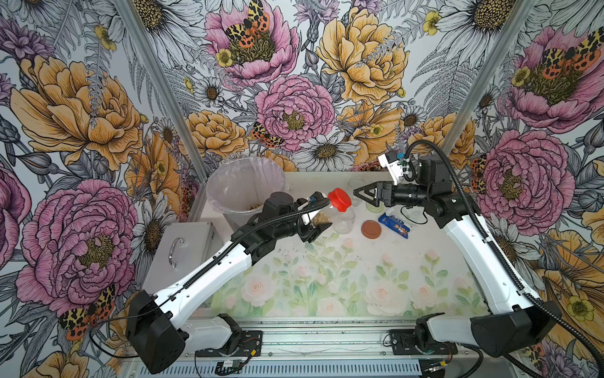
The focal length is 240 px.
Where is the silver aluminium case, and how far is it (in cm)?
(177, 242), 77.0 cm
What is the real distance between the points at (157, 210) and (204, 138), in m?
0.395
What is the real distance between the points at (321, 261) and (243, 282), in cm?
30.4
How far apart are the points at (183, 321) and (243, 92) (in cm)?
81.9
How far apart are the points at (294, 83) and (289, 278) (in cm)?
74.2
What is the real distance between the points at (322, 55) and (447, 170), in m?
0.631
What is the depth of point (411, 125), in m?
1.069
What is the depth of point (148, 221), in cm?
84.0
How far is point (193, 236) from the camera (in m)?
0.821
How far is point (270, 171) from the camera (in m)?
0.903
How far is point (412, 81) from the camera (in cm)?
91.8
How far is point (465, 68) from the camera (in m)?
0.884
